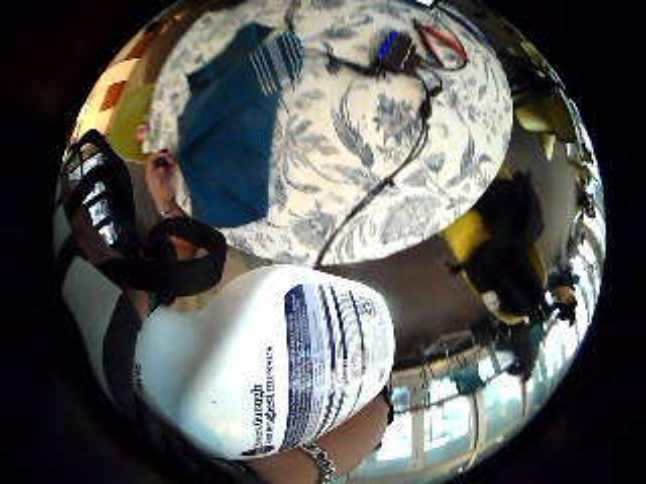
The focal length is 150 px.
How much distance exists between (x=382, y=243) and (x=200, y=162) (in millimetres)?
349

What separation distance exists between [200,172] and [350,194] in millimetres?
255

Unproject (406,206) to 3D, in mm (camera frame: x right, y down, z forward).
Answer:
(132, -44, 235)

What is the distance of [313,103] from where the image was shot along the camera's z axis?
16.9cm

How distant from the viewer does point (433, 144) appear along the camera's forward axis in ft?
0.594

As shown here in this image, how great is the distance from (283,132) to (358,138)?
108 millimetres

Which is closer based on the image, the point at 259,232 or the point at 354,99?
the point at 354,99

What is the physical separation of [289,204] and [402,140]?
0.203m

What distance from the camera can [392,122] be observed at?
0.173m

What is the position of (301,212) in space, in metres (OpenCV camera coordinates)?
(-0.044, -0.034, 0.254)

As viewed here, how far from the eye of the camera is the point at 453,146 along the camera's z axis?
0.176 meters

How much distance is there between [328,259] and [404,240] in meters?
0.152

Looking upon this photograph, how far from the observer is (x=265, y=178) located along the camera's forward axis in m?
0.222

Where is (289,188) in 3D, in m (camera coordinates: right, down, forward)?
(-0.061, -0.071, 0.234)

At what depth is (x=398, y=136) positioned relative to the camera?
18.3cm

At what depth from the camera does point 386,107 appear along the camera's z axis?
164mm

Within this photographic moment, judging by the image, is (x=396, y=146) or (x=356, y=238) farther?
(x=356, y=238)

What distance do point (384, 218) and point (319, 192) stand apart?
117mm

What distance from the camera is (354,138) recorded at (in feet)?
0.627

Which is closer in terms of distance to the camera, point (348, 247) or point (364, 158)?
point (364, 158)

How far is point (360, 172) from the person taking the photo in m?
0.215
